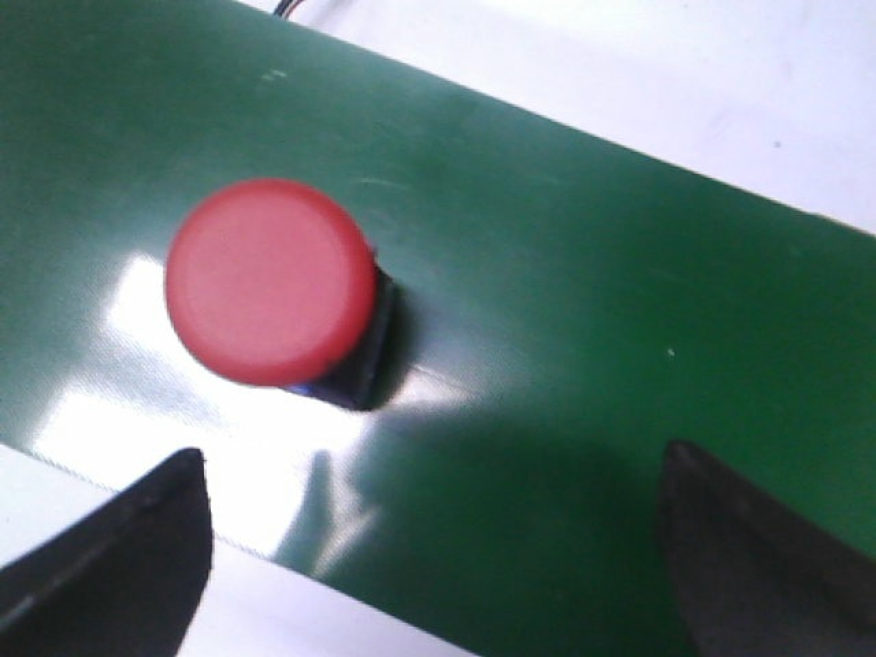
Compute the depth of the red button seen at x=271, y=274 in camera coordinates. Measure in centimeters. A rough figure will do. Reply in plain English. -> The red button seen at x=271, y=274 has a depth from the camera of 11 centimeters.
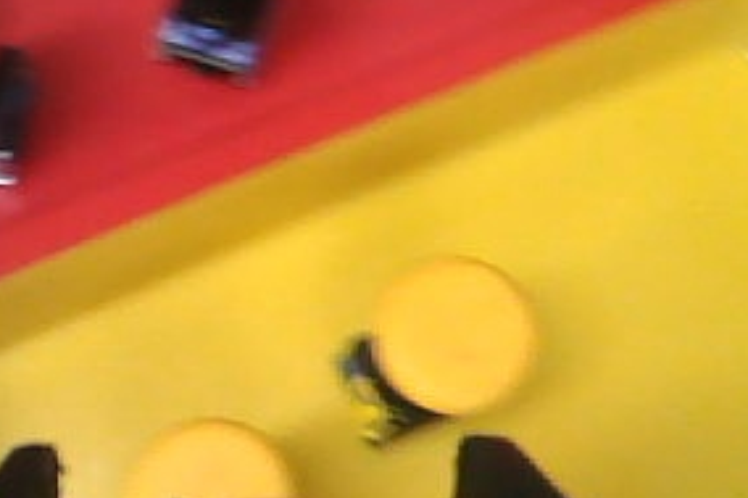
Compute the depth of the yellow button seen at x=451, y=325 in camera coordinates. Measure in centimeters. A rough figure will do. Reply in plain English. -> The yellow button seen at x=451, y=325 has a depth from the camera of 30 centimeters.
